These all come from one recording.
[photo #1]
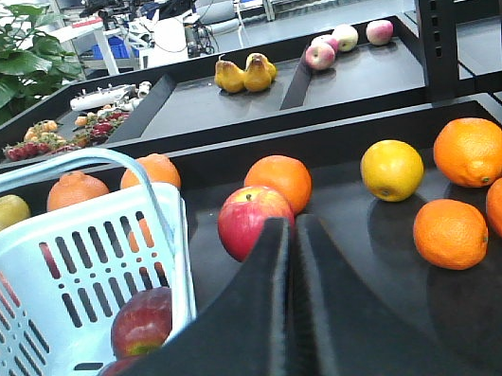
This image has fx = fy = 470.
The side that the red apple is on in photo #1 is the right.
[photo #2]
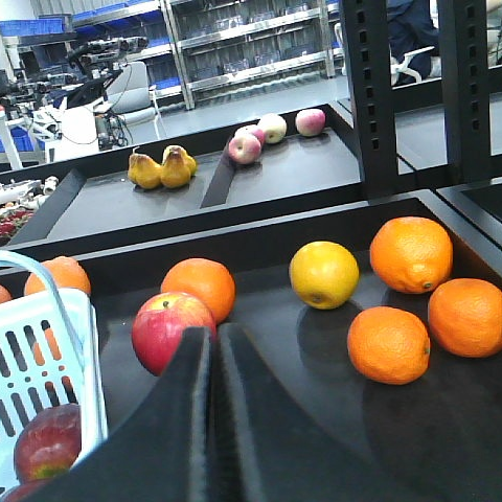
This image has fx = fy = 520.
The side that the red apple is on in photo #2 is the left.
